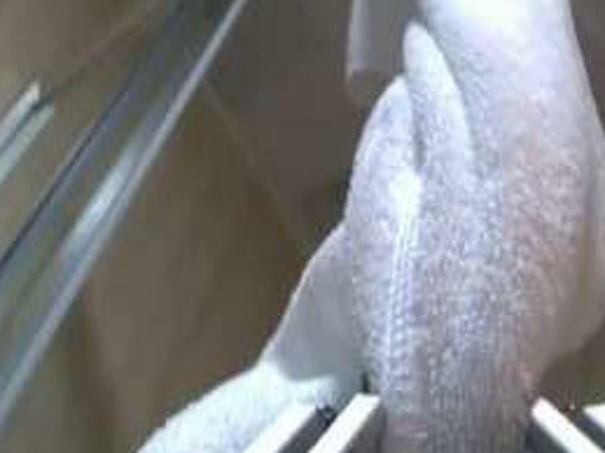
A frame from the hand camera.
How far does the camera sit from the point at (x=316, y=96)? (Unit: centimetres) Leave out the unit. 147.7
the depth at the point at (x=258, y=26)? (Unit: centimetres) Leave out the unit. 144.3
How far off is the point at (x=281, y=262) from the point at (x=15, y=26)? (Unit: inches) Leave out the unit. 23.9
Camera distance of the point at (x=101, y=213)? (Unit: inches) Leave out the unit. 27.7
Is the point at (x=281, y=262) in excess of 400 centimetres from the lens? No.
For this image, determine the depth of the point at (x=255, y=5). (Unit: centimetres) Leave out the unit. 142.1
